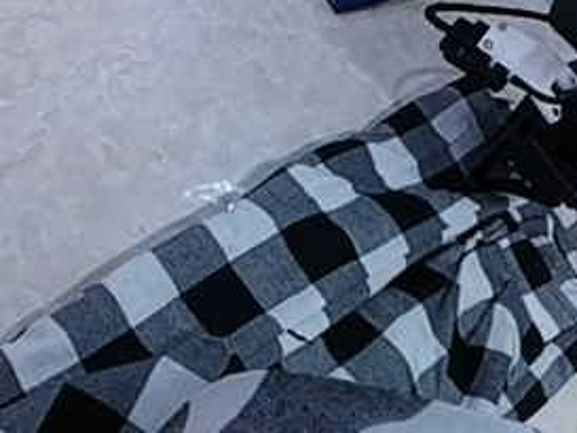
Judging from the image, how far is point (x=275, y=260) from point (x=303, y=353)? Answer in inches. Number only.
Answer:
2.2
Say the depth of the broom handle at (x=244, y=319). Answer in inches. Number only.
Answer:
Not in frame
Now find how far the cloth at (x=258, y=273) is from point (x=296, y=345). Answer in inches. Number only.
Answer:
1.9
Give me the depth of point (x=146, y=201). Answer in inches. Number only.
Answer:
18.2
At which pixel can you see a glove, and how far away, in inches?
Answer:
Glove not visible
